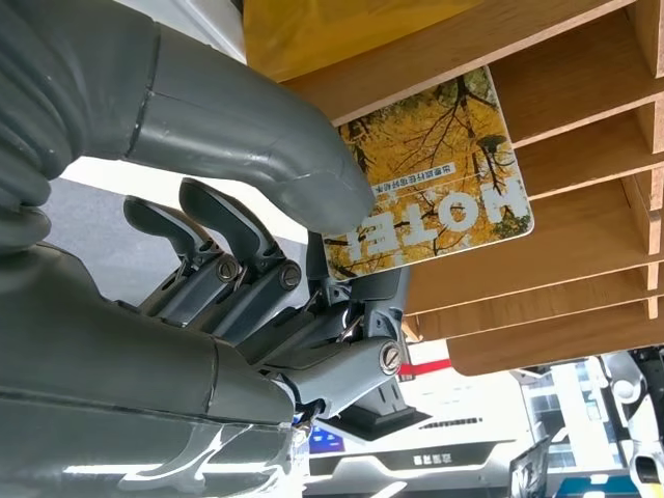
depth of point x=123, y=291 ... 3.21m
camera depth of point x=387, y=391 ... 1.50m
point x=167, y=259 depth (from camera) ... 2.72m
